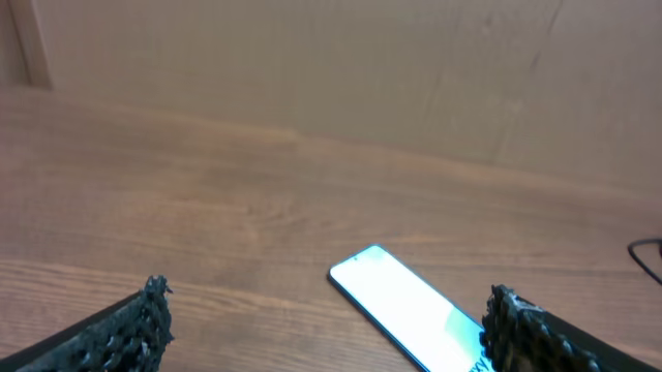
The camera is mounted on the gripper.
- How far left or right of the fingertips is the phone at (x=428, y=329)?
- 3.3 in to the right.
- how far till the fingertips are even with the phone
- Roughly 5.2 in.
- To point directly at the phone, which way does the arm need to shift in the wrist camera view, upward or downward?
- Down.
